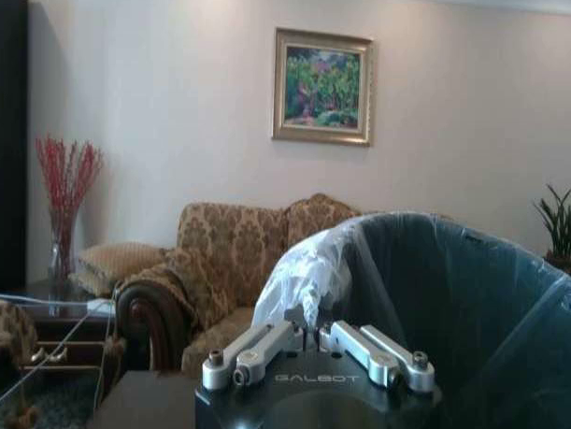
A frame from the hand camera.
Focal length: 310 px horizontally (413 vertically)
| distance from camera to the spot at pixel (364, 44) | 2477 millimetres |
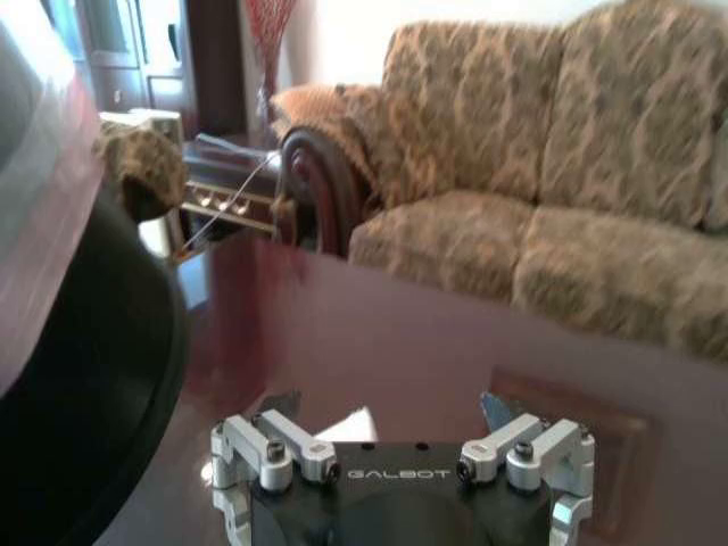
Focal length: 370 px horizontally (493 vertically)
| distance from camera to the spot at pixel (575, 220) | 1298 millimetres |
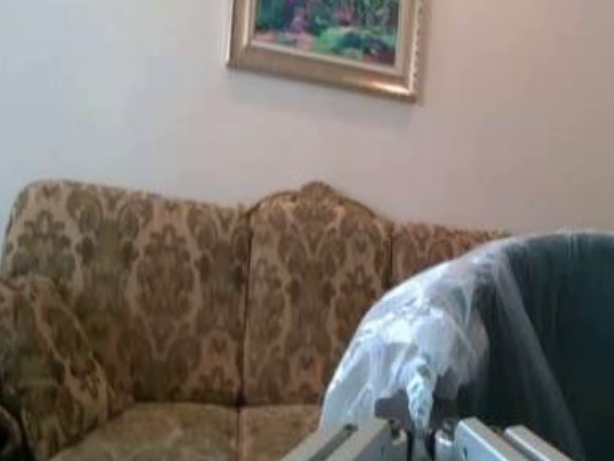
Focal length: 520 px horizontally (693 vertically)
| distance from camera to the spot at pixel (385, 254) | 1991 millimetres |
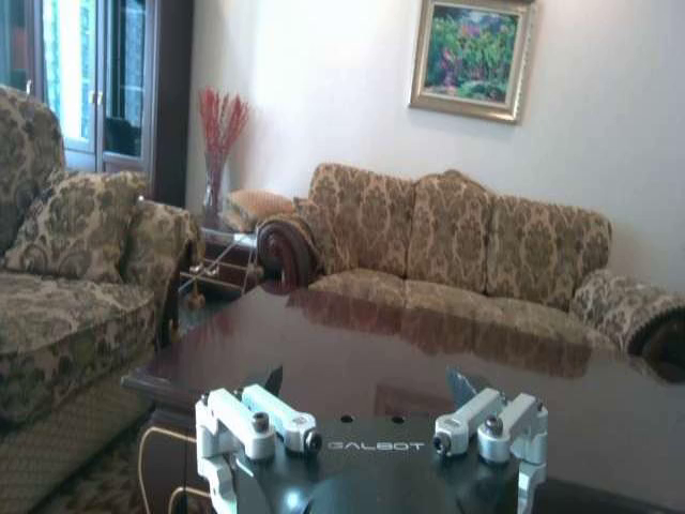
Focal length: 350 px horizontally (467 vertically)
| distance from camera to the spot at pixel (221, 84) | 2888 millimetres |
